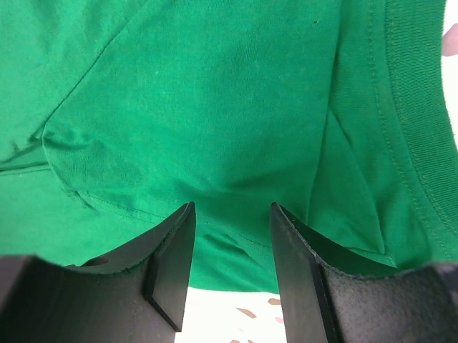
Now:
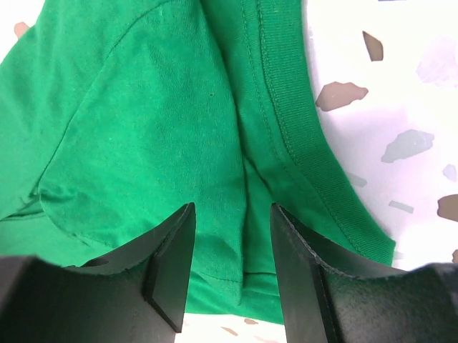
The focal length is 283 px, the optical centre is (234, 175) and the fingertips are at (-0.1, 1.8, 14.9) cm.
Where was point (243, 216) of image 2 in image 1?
[313, 176]
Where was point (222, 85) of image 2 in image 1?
[334, 10]
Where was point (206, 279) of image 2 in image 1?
[247, 249]
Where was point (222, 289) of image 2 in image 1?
[266, 260]
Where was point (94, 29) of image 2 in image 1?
out of view
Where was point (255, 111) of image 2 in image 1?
[359, 50]
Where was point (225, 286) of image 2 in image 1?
[271, 256]
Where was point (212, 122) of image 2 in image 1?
[304, 58]
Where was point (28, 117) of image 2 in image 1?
[47, 34]
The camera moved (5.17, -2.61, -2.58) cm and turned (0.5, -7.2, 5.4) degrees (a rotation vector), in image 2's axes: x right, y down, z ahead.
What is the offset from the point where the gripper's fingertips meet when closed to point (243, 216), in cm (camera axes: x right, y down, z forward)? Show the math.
Match in image 1: (313, 176)
Lens distortion: small
With the camera's turn undone = (313, 176) rotated by (-0.5, 7.2, -5.4) degrees = (353, 169)
Parallax in x = 353 − 243 = 110 px
Pixels from centre = 353 − 234 = 119 px
Depth = (focal length × move right − pixels from centre × move ahead) ÷ parallax = (283 × 5.17 − 119 × (-2.58)) ÷ 110 = (1463.11 − (-307.02)) ÷ 110 = 1770.13 ÷ 110 = 16.1 cm
Right of the camera = (x − centre x) × depth ÷ focal length = (243 − 234) × 16.1 ÷ 283 = 0.5 cm
Down from the camera = (y − centre y) × depth ÷ focal length = (216 − 175) × 16.1 ÷ 283 = 2.3 cm
From the fingertips = (right, down, depth) − fingertips = (0.5, 2.3, 16.1) − (-0.1, 1.8, 14.9) = (0.6, 0.5, 1.2) cm
Would the fingertips close on that exact spot? maybe
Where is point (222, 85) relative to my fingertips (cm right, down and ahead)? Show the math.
Match in image 1: (334, 10)
Lens distortion: small
With the camera's turn undone = (334, 10) rotated by (-0.5, 7.2, -5.4) degrees = (358, -6)
Parallax in x = 358 − 222 = 136 px
Pixels from centre = 358 − 234 = 124 px
Depth = (focal length × move right − pixels from centre × move ahead) ÷ parallax = (283 × 5.17 − 124 × (-2.58)) ÷ 136 = (1463.11 − (-319.92)) ÷ 136 = 1783.03 ÷ 136 = 13.1 cm
Right of the camera = (x − centre x) × depth ÷ focal length = (222 − 234) × 13.1 ÷ 283 = -0.6 cm
Down from the camera = (y − centre y) × depth ÷ focal length = (85 − 175) × 13.1 ÷ 283 = -4.2 cm
From the fingertips = (right, down, depth) − fingertips = (-0.6, -4.2, 13.1) − (-0.1, 1.8, 14.9) = (-0.5, -6.0, -1.8) cm
Would the fingertips close on that exact spot? no
